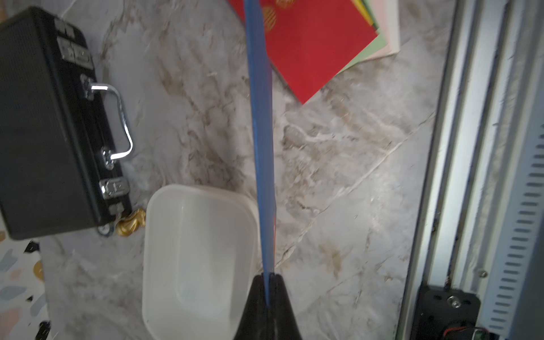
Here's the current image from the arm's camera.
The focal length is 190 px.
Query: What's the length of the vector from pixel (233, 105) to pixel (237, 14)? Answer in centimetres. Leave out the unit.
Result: 11.6
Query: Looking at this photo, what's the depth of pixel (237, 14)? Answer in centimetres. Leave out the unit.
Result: 27.0
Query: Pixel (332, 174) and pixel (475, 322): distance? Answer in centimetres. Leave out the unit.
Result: 27.4
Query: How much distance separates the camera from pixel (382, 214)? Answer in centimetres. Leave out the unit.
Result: 27.5
